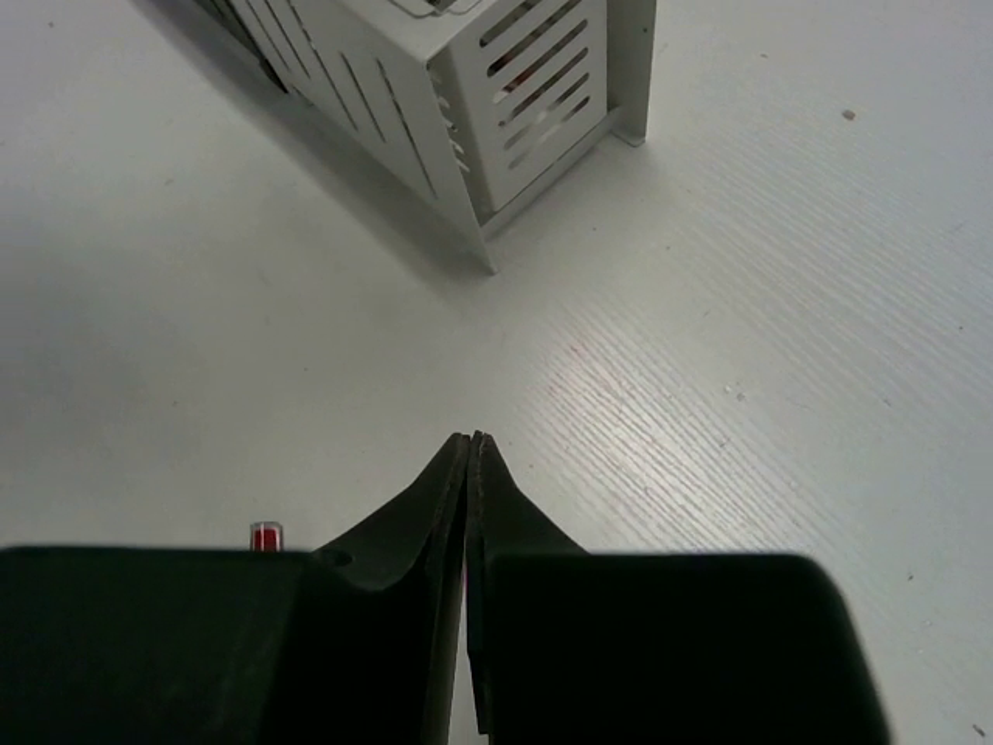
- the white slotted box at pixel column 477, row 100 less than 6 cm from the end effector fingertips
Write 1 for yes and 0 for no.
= 0
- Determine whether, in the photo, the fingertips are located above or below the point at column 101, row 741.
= above
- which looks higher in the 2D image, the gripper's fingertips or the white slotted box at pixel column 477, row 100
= the white slotted box at pixel column 477, row 100
